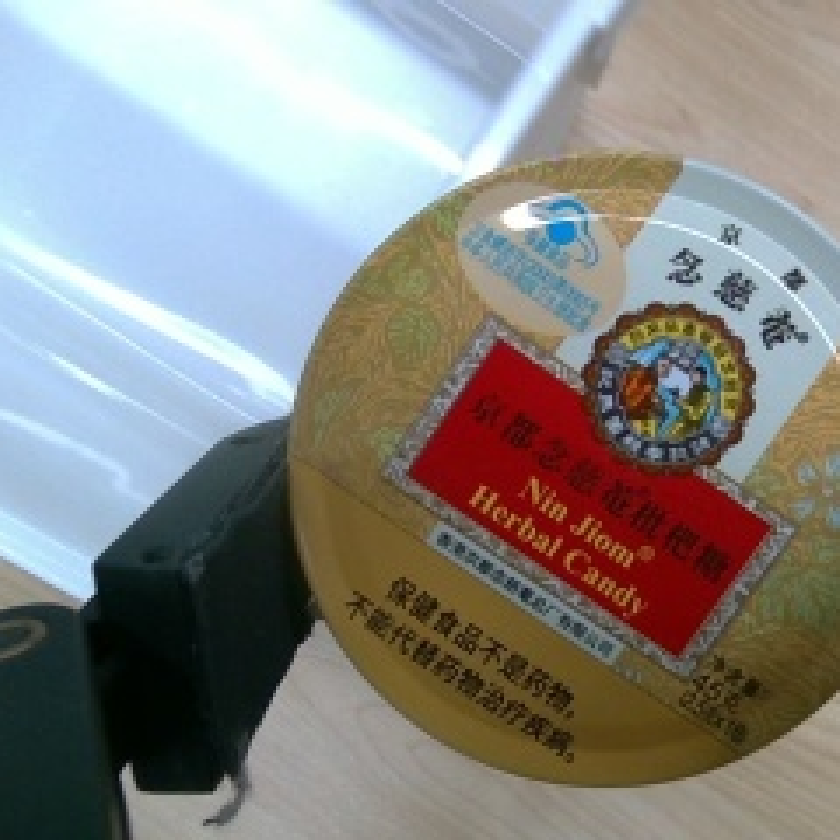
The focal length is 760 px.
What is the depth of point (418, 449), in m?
0.078
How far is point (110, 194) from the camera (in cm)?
24.3
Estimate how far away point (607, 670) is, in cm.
8.0
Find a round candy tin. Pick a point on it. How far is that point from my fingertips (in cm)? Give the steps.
Where the fingertips would meet: pixel (590, 463), depth ≈ 11.2 cm
Round candy tin: pixel (610, 428), depth ≈ 7.7 cm
Forward = object depth - fingertip depth = 7.7 - 11.2 = -3.5 cm
Right of the fingertips ≈ -0.1 cm
Down from the fingertips ≈ -0.6 cm
Straight-line distance = √(forward² + right² + down²) = √((-3.5)² + (-0.1)² + (-0.6)²) = 3.6 cm
